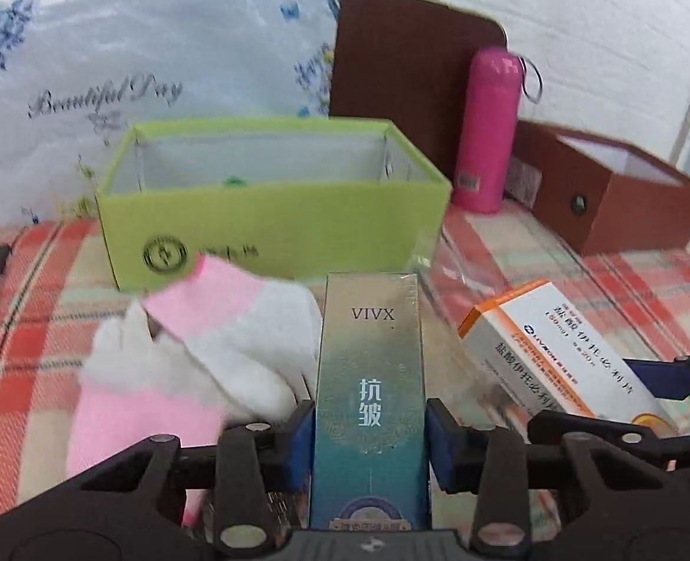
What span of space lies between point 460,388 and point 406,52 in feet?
1.172

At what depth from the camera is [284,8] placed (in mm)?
374

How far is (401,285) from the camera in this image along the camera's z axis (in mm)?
168

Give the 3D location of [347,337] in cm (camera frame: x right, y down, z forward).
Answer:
(0.1, 2.0, 15.5)

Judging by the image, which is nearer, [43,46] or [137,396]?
[137,396]

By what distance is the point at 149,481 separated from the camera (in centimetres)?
7.4

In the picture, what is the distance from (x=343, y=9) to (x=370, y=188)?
0.221 metres

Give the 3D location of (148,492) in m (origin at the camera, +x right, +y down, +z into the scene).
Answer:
(-0.037, 0.039, 0.069)

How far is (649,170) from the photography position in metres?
0.584

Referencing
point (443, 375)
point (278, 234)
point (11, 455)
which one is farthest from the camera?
point (278, 234)

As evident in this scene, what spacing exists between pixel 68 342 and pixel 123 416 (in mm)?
152

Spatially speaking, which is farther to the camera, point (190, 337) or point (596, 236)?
point (596, 236)

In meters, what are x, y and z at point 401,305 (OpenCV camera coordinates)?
(0.021, 0.009, 0.162)

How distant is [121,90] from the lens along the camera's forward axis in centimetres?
37.1

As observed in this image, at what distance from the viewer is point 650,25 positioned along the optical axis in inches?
19.20

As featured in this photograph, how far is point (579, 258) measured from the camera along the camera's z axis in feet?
1.492

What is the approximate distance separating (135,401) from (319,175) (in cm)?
35.1

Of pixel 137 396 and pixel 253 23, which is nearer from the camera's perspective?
pixel 137 396

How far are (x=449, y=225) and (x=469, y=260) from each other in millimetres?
63

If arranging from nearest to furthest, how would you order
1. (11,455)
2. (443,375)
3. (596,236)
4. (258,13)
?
(11,455) → (443,375) → (258,13) → (596,236)

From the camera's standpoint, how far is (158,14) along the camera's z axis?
340mm

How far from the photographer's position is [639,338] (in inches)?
14.11

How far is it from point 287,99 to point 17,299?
32.8cm
